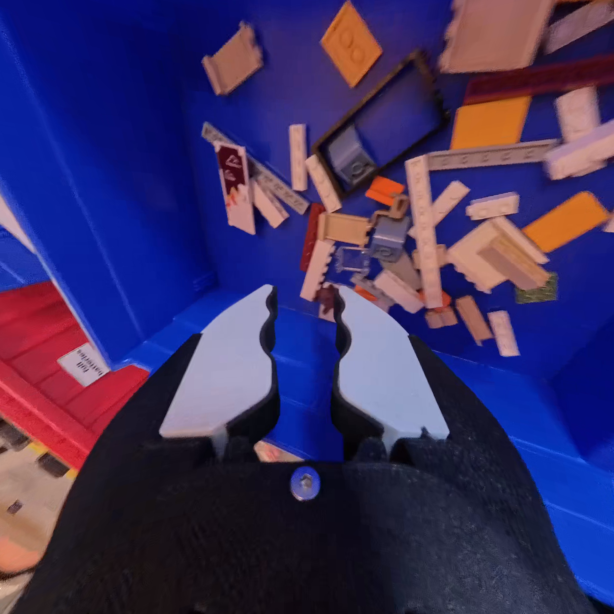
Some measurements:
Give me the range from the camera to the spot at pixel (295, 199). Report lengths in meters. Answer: 0.161 m
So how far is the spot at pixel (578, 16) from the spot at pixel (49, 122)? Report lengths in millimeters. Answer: 209 mm
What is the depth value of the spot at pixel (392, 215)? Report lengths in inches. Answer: 5.4 in
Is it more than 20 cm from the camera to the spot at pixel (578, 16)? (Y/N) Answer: N
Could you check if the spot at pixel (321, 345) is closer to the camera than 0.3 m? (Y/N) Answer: Y
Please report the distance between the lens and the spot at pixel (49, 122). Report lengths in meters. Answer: 0.114 m
